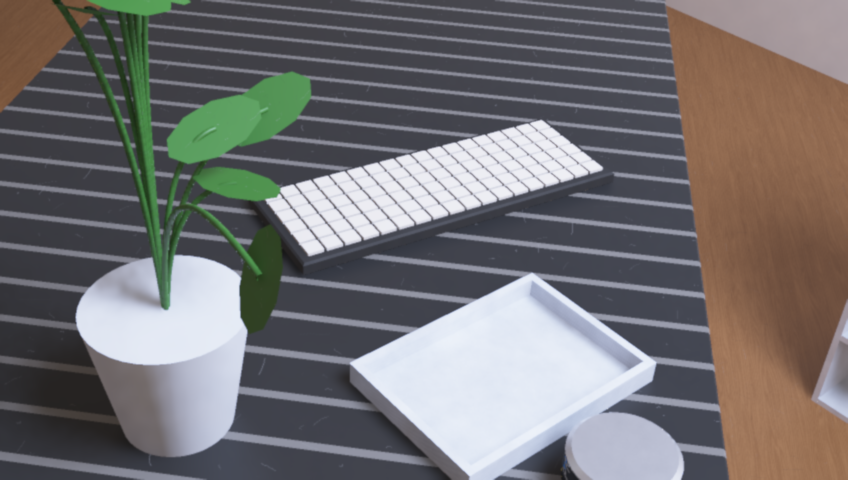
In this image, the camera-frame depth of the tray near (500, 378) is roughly 33.8 in.
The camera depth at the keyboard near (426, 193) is 41.4 in.
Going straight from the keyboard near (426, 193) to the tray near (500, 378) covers 10.1 in.
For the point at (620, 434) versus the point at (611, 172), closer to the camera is the point at (620, 434).
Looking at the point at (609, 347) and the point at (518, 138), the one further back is the point at (518, 138).
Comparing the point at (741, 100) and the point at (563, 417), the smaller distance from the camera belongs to the point at (563, 417).
